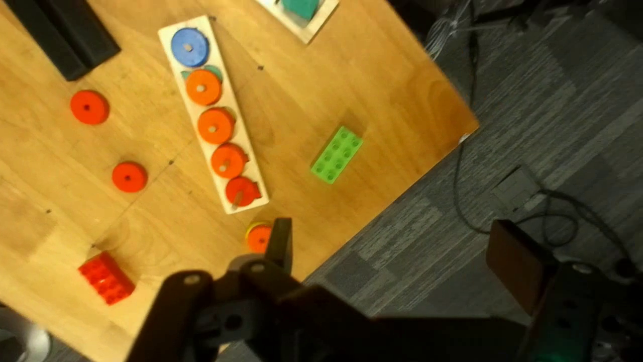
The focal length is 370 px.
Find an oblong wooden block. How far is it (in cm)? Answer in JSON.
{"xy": [228, 98], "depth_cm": 40.4}
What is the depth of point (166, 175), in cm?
44.0
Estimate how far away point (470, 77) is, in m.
1.269
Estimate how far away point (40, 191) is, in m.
0.437
